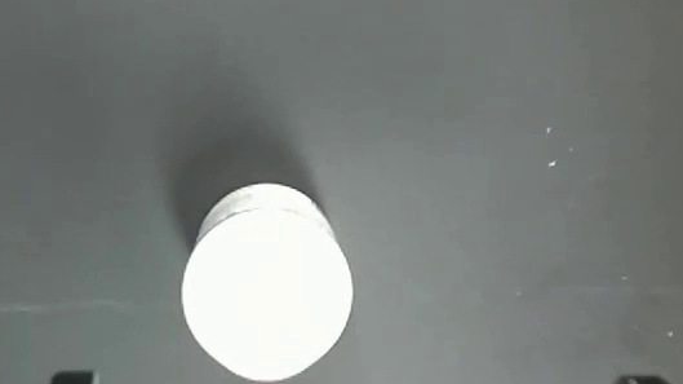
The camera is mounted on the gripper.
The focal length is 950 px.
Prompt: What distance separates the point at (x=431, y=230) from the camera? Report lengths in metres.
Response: The point at (x=431, y=230) sits about 0.399 m away.

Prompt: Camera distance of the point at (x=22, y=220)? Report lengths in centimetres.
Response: About 38.3 cm.

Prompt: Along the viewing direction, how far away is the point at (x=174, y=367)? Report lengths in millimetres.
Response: 398 mm from the camera.

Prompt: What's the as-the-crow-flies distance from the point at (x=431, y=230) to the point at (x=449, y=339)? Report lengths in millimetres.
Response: About 47 mm apart.

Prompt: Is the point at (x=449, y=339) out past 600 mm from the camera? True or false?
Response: False.

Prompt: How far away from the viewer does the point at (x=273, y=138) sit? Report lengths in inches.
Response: The depth is 15.3 in.

